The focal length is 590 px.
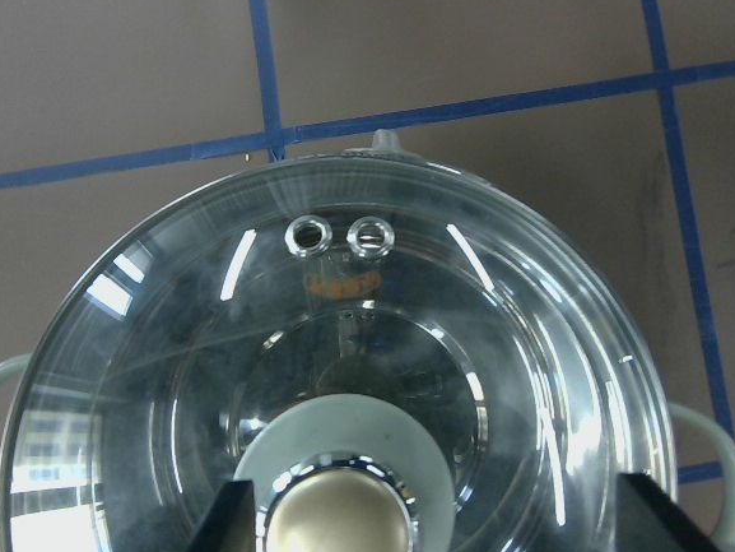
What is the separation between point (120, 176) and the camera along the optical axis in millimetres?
359

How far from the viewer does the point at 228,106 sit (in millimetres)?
360

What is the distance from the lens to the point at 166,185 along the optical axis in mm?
358

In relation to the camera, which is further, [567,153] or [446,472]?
[567,153]

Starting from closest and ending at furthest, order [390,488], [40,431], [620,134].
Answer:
[390,488]
[40,431]
[620,134]

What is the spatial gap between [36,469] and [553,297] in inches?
7.69

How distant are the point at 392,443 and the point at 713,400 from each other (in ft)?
0.882

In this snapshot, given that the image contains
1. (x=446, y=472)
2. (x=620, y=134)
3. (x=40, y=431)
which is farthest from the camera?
(x=620, y=134)

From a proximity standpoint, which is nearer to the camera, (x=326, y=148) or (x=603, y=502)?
(x=603, y=502)

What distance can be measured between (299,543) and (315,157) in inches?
4.95

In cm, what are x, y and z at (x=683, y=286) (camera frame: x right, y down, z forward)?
(19.1, 0.6, 34.8)

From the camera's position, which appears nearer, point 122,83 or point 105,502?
point 105,502

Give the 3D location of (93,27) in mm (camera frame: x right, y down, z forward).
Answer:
(-168, -152, 364)

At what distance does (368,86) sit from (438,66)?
0.147 feet

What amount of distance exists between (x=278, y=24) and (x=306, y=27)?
0.017 m

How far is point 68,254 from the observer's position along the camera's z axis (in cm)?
35.7

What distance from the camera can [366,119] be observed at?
358 millimetres

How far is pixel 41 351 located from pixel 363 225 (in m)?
0.121

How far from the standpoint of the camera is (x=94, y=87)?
36.2cm

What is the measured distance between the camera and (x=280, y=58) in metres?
0.361

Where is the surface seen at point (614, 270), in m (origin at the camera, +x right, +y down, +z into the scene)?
(0.149, -0.003, 0.350)

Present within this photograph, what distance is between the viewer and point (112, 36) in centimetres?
36.4

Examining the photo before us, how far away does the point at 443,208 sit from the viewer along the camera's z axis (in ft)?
0.704
